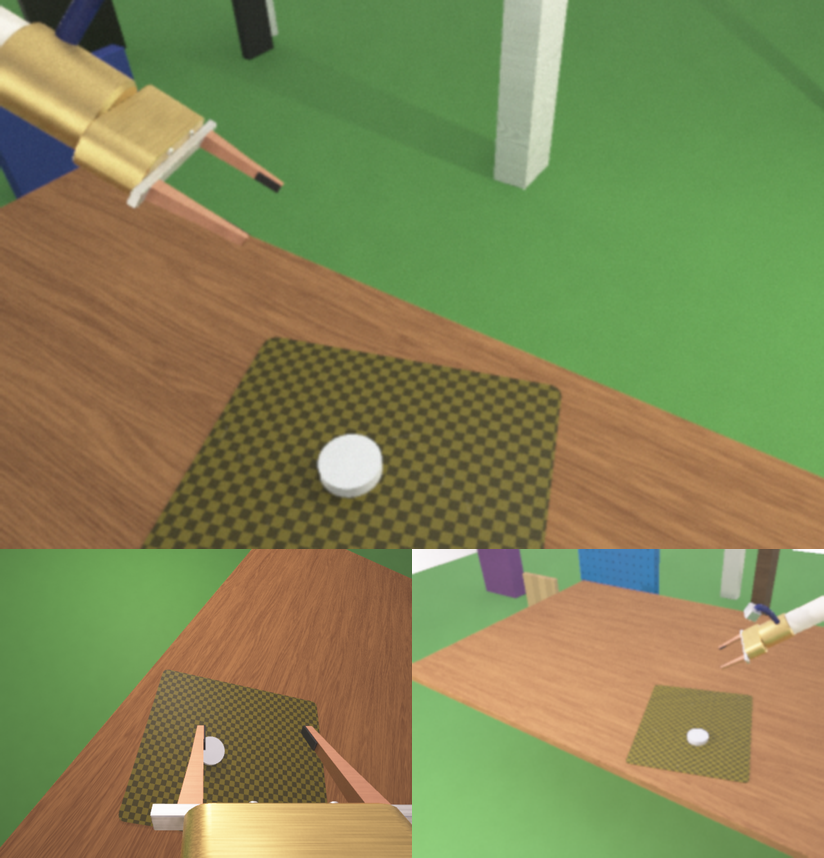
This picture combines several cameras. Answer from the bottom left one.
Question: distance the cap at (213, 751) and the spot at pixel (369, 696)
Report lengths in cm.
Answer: 49.6 centimeters

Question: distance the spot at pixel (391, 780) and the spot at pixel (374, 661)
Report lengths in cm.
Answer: 37.1 centimeters

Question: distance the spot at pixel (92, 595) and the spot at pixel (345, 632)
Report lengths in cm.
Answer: 164.5 centimeters

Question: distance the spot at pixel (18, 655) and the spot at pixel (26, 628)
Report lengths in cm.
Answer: 21.6 centimeters

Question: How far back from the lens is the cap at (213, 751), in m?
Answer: 0.401 meters

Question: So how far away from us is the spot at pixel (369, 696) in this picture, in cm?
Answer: 55.4 centimeters

